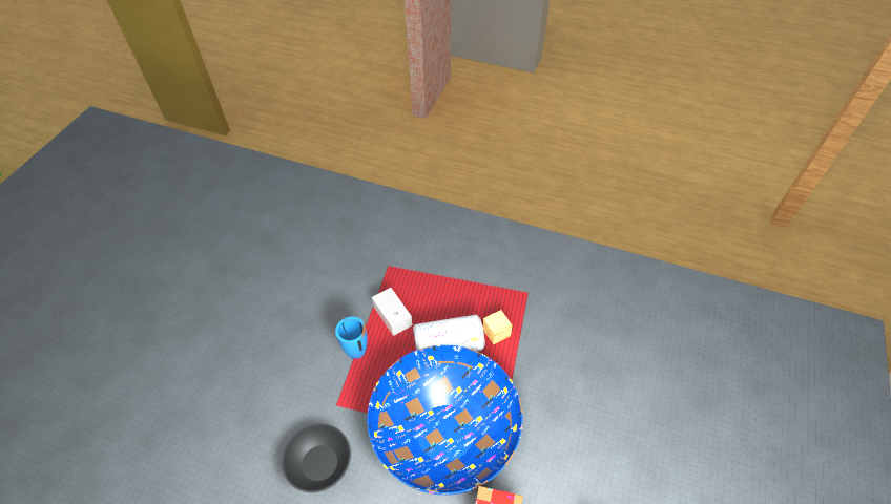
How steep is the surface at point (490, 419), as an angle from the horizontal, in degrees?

38°

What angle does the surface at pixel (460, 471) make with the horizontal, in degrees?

37°

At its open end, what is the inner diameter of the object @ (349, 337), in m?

0.044 m

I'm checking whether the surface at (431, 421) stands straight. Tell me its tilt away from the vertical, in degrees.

90°

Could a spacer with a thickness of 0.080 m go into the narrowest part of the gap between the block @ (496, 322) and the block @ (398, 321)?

yes

